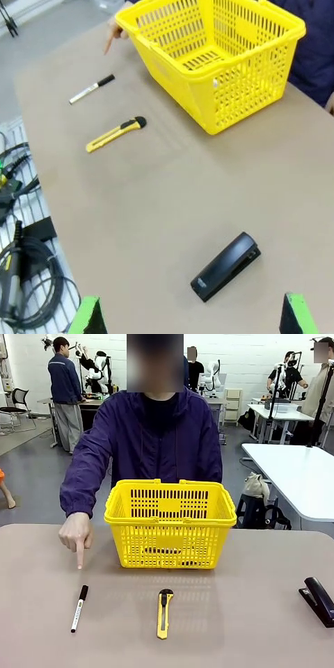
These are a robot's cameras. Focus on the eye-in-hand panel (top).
The estimated length of the black stapler seen at (226,265) is 0.113 m.
The z-distance from the camera to the black stapler seen at (226,265) is 0.458 m.
